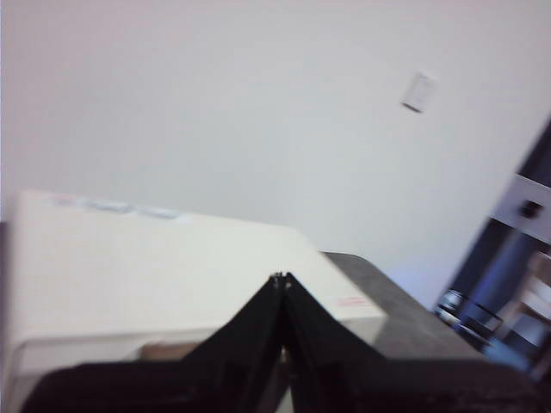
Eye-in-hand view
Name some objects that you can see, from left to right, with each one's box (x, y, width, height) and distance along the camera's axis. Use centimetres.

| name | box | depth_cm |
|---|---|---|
| white table | [3, 192, 383, 208] | 29.1 |
| white light switch | [403, 74, 33, 39] | 102.5 |

